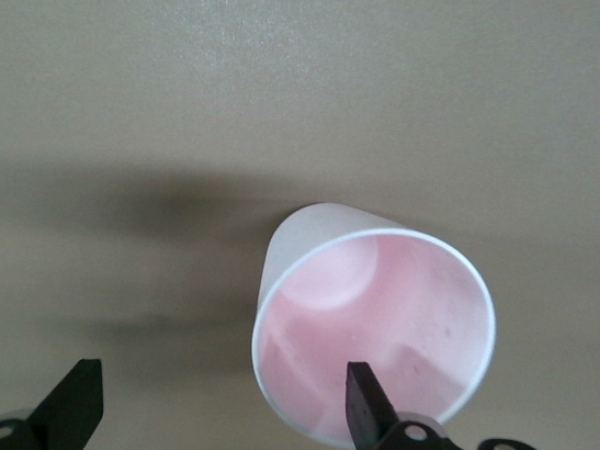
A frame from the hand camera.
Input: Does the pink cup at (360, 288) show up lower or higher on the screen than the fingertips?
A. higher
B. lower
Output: A. higher
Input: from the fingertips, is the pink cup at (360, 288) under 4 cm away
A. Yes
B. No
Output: B. No
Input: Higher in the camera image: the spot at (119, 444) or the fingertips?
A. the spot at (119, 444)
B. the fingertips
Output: B. the fingertips
